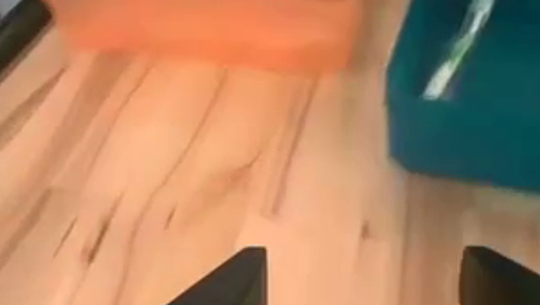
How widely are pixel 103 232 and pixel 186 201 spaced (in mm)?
52

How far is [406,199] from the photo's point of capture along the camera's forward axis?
0.37m

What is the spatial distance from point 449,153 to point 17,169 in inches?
10.99

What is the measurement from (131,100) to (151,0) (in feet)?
0.25

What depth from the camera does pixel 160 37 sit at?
0.48 metres

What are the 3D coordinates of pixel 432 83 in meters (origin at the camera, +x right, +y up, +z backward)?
(0.123, 0.052, -0.442)

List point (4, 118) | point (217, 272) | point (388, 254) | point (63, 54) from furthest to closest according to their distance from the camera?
1. point (63, 54)
2. point (4, 118)
3. point (388, 254)
4. point (217, 272)

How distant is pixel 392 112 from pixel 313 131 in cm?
7.6

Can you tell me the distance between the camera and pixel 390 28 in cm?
51.0

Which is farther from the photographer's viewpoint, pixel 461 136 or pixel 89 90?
pixel 89 90

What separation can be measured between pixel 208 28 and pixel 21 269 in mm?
223

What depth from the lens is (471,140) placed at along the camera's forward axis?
1.130ft

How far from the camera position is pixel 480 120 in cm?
33.1

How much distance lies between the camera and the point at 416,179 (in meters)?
0.38

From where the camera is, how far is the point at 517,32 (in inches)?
19.42

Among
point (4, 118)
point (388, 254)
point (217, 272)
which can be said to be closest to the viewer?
point (217, 272)

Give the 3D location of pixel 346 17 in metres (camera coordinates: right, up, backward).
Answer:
(0.058, 0.101, -0.446)

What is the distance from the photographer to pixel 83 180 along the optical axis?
394 mm

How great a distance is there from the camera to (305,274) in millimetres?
330

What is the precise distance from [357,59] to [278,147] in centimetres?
12.1

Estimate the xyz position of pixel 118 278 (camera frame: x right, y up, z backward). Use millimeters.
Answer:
(-83, -70, -336)

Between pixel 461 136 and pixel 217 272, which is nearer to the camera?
pixel 217 272

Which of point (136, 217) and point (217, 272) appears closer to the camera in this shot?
point (217, 272)
